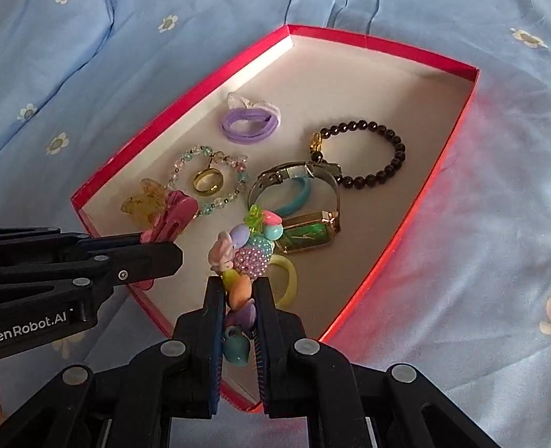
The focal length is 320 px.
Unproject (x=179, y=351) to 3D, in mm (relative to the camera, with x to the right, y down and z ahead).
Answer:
(-23, 33, 74)

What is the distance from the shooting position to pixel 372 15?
0.32 meters

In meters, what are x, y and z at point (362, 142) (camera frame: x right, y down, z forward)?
(0.064, -0.058, 0.219)

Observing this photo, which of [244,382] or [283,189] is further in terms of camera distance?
[283,189]

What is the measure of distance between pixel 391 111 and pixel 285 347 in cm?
21.1

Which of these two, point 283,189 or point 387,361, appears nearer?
point 387,361

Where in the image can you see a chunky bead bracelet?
(254, 250)

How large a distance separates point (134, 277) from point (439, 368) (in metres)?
0.15

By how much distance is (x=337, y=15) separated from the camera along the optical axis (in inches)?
13.72

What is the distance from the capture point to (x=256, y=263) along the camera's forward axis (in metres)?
0.12

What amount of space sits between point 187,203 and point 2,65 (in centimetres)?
68.5

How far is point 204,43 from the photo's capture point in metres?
0.41

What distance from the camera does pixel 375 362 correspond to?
134 millimetres

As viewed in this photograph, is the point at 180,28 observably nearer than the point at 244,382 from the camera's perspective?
No

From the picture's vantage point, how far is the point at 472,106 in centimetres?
21.4

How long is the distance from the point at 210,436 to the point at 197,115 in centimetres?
25.4

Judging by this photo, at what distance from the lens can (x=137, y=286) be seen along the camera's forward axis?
0.17 meters

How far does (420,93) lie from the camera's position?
0.767 feet
